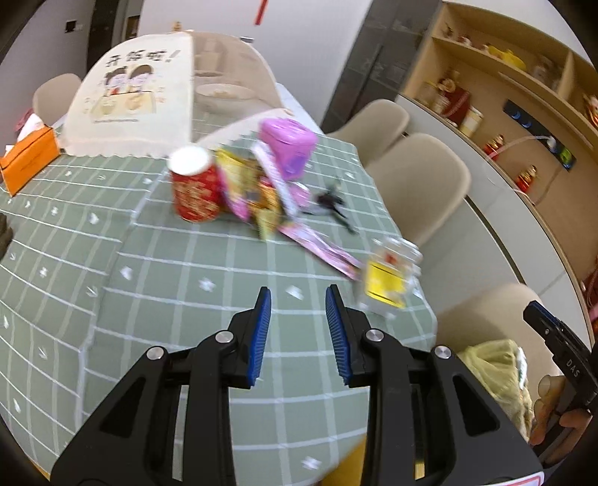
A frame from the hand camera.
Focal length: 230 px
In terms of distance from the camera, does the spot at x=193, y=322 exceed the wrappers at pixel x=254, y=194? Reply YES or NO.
NO.
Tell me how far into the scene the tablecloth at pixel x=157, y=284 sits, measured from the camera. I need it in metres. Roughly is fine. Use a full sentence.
The distance between the lens and the tablecloth at pixel x=157, y=284 is 0.21 m.
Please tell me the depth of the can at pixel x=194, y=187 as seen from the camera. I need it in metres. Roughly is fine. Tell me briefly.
The depth of the can at pixel x=194, y=187 is 0.23 m.
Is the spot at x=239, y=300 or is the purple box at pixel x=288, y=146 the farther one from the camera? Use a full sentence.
In this photo, of the spot at x=239, y=300 and the purple box at pixel x=288, y=146, the more distant one is the purple box at pixel x=288, y=146.
